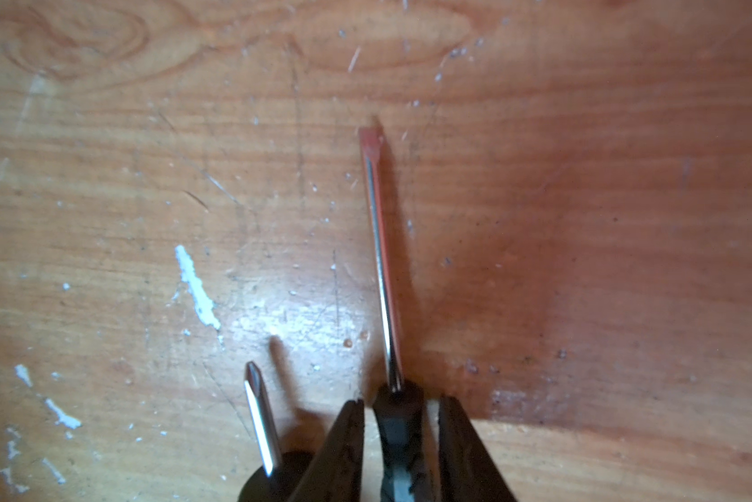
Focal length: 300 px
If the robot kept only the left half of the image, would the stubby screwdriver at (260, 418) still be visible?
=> yes
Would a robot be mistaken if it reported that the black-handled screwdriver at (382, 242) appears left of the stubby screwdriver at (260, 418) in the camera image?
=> yes
